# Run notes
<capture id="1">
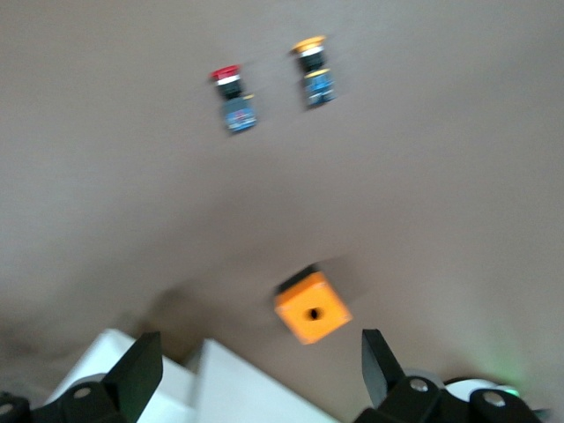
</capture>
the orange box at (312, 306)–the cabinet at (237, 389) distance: 0.166 m
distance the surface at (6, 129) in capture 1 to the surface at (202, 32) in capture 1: 0.285 m
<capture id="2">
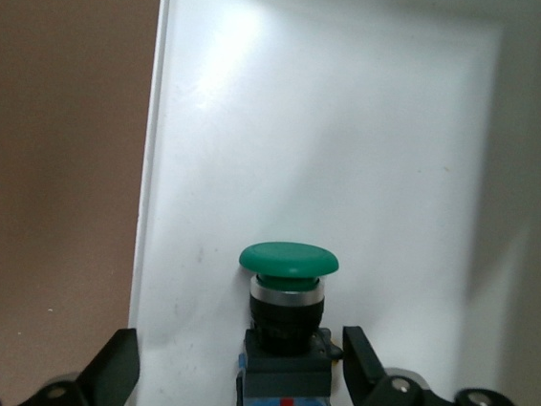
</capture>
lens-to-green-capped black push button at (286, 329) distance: 0.133 m
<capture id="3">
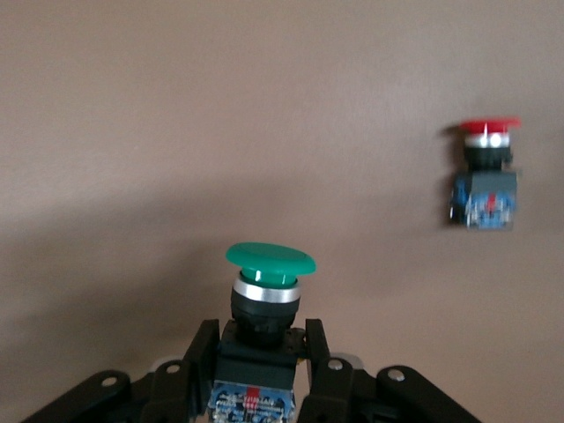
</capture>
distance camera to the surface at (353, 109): 0.259 m
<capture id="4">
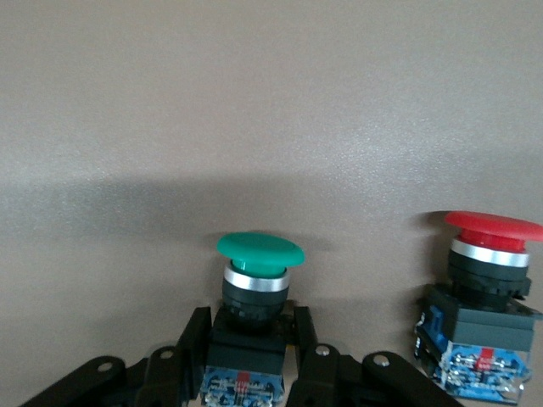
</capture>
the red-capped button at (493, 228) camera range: 0.132 m
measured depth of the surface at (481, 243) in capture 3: 0.275 m
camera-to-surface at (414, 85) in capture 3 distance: 0.255 m
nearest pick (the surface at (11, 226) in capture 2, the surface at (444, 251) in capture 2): the surface at (444, 251) in capture 2
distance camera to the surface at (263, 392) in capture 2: 0.134 m
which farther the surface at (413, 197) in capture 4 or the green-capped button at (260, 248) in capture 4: the surface at (413, 197) in capture 4
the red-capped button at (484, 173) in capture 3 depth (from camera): 0.238 m
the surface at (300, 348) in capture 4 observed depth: 0.123 m
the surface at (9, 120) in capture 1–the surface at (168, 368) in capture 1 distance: 0.394 m
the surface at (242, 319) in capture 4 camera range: 0.134 m
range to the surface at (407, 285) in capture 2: 0.168 m
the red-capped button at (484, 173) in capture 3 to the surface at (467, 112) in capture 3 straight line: 0.053 m
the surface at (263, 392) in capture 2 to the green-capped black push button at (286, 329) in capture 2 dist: 0.025 m
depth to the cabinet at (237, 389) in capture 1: 0.494 m
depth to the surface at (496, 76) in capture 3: 0.254 m
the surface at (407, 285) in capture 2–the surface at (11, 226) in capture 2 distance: 0.238 m
